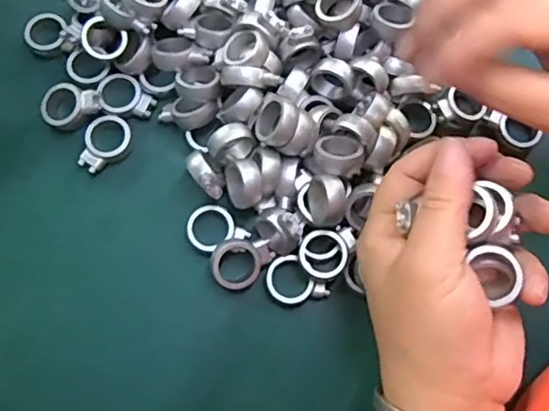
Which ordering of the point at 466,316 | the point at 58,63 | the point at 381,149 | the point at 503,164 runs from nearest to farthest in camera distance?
1. the point at 466,316
2. the point at 503,164
3. the point at 381,149
4. the point at 58,63

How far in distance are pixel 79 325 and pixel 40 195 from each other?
76 millimetres

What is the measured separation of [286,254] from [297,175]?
4.3 cm

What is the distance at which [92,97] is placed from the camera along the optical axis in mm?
332

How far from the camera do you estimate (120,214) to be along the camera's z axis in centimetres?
33.2

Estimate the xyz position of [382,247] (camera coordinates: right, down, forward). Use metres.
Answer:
(0.048, 0.018, 0.256)

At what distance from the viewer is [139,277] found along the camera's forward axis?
0.323 meters

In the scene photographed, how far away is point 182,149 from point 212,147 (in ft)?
0.104

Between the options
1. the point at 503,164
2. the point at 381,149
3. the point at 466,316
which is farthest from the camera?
the point at 381,149

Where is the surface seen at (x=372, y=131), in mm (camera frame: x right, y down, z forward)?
(53, -40, 305)

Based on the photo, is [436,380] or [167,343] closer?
[436,380]

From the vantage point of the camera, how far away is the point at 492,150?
0.245 m

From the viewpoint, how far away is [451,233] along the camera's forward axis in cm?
22.9

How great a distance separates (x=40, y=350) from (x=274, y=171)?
152 mm

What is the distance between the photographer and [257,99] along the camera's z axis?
31.7 centimetres

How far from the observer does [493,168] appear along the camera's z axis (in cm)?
25.3

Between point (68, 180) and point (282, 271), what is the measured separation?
0.133 meters

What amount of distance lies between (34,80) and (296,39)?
15.9 cm

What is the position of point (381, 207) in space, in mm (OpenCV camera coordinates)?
(49, 1, 264)

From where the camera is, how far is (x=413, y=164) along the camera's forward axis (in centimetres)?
26.0

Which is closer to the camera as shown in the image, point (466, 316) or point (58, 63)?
point (466, 316)

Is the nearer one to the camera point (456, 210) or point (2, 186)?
point (456, 210)

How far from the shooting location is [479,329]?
0.229m
